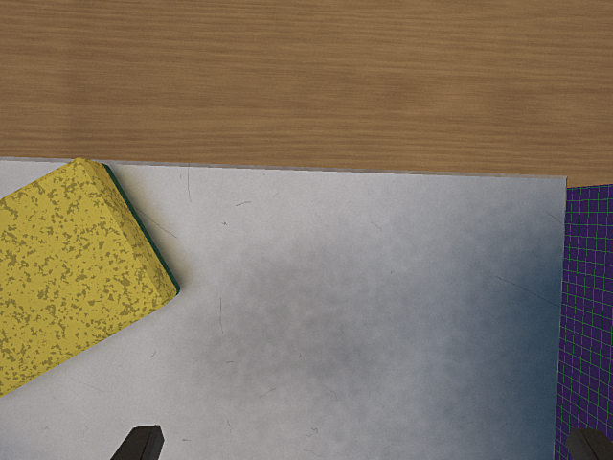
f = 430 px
Q: Let me know the depth of the sponge at <72, 269>. (Unit: millimetres) Reply in plain English.
A: Estimated at 167 mm.
Q: i need the depth for the spot at <71, 335>
(Unit: millimetres) Reply in plain English.
A: 168 mm, roughly.
Q: camera to the spot at <432, 34> distance pls
(Unit: millimetres) Reply in plain English.
A: It's 806 mm away.
Q: The spot at <286, 403> and the spot at <312, 138>: which one is nearer to the camera? Reply in plain English.
A: The spot at <286, 403> is nearer the lens.
Q: Can you estimate how far the sponge at <72, 269> is from the spot at <432, 34>? (Unit: millimetres) Reply in plain English.
A: That's roughly 812 mm.
